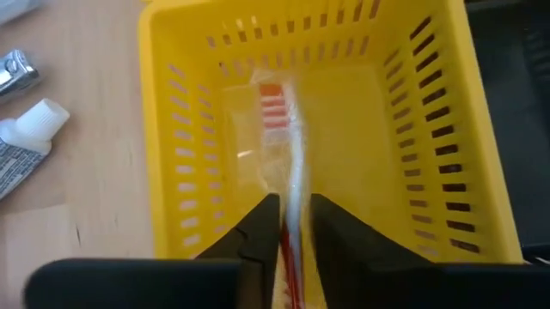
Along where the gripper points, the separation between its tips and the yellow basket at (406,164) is 2.6 centimeters.
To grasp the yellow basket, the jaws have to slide right.
